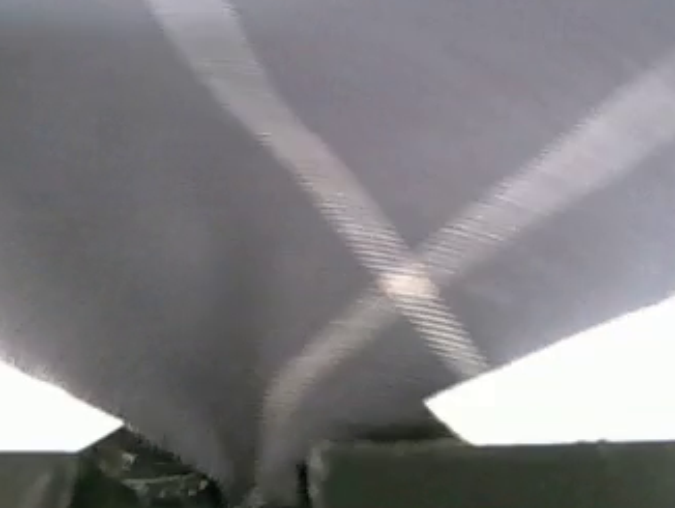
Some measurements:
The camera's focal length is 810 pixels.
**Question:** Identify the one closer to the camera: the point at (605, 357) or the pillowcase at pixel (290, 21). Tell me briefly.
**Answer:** Closer: the pillowcase at pixel (290, 21)

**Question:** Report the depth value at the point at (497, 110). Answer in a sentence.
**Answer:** It's 6.5 inches away.

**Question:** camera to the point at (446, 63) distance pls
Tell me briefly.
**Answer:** Around 6.5 inches.

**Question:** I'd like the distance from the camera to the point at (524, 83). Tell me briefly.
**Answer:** 6.5 inches or so.

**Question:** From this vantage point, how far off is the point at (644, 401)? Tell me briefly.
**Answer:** 8.6 inches from the camera.

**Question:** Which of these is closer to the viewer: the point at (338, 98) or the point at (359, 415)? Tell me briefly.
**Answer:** Going with the point at (359, 415).

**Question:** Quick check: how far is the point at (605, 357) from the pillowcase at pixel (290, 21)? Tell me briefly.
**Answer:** approx 4.8 inches

